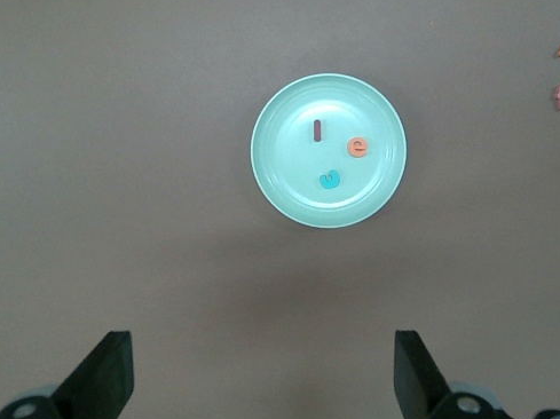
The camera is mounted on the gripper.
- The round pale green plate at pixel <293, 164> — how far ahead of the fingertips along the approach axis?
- 42.6 centimeters along the approach axis.
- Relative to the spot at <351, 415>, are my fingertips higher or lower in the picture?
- In the picture, the fingertips appear higher than the spot at <351, 415>.
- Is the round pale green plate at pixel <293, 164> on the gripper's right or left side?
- That's right.
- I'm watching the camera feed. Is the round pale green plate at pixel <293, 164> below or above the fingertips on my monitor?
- The round pale green plate at pixel <293, 164> appears above the fingertips in the image.
